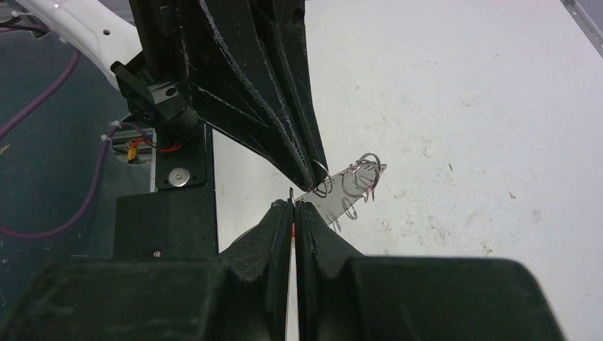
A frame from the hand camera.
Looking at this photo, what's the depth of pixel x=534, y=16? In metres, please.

about 0.601 metres

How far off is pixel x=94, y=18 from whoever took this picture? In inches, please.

about 13.0 inches

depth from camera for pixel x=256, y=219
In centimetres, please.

about 41.9 centimetres

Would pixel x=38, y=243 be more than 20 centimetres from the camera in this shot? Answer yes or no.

yes

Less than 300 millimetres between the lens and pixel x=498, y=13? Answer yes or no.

no

